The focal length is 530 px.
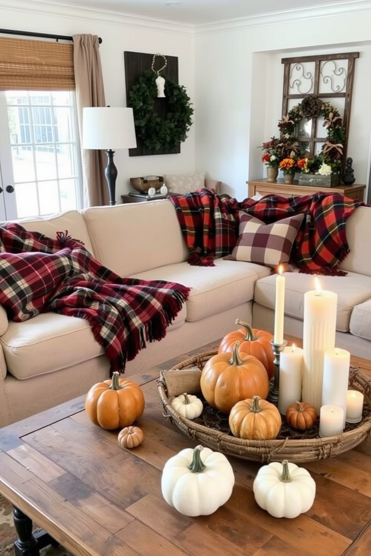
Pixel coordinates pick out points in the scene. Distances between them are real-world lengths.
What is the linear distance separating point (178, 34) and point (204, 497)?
5.37m

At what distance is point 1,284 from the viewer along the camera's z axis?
91.0 inches

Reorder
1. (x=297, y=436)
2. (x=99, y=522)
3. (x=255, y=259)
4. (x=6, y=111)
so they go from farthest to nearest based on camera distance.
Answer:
(x=6, y=111), (x=255, y=259), (x=297, y=436), (x=99, y=522)

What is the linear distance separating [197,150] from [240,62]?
42.0 inches

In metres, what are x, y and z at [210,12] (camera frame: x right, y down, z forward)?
(0.23, -2.49, 4.94)

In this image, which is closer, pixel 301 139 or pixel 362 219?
pixel 362 219

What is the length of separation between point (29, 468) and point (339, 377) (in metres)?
0.81

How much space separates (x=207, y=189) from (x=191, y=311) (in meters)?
1.14

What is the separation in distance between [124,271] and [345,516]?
2.14 meters

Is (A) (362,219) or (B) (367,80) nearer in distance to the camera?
(A) (362,219)

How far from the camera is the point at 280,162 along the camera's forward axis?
5.16m

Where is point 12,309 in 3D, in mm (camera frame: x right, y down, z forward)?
(-762, 141, 2324)

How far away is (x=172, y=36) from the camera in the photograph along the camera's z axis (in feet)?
18.1

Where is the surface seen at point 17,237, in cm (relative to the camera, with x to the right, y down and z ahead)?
(-82, -20, 258)

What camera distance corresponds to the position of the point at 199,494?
1108 mm

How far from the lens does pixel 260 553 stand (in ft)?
3.40

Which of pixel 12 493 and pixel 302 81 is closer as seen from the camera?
pixel 12 493

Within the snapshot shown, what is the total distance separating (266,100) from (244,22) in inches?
31.3

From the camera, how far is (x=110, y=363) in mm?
2395

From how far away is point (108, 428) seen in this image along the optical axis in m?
1.48

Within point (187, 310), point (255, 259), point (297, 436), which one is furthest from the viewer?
point (255, 259)

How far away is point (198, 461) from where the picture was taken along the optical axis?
1168 mm

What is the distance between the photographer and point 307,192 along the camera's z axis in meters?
4.89
